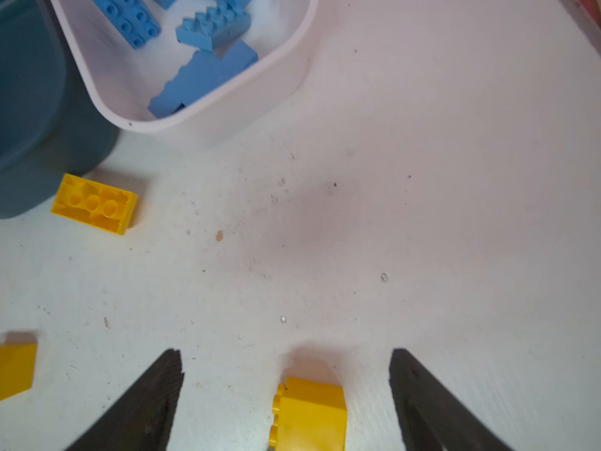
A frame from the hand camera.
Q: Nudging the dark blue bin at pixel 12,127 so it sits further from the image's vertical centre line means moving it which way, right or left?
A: left
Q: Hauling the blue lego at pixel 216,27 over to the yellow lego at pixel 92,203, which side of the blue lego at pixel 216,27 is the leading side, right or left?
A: left
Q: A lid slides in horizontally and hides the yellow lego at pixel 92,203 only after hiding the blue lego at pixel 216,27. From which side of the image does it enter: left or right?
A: right
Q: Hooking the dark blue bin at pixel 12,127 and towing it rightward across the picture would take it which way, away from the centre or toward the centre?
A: toward the centre
